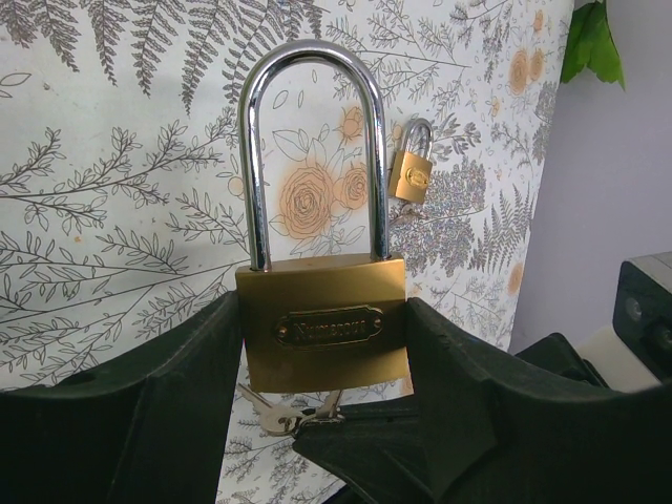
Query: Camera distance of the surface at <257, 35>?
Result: Around 18.9cm.
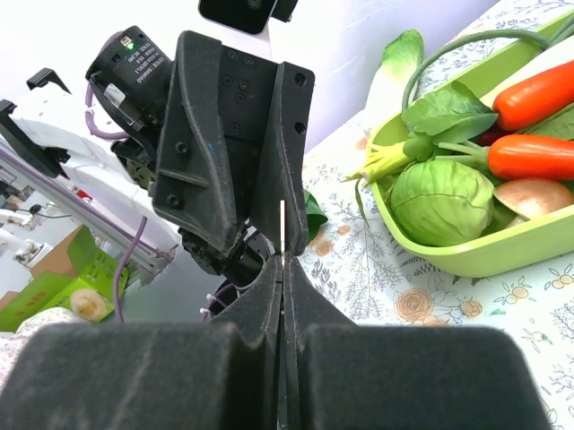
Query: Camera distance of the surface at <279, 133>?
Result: Around 19.3cm.
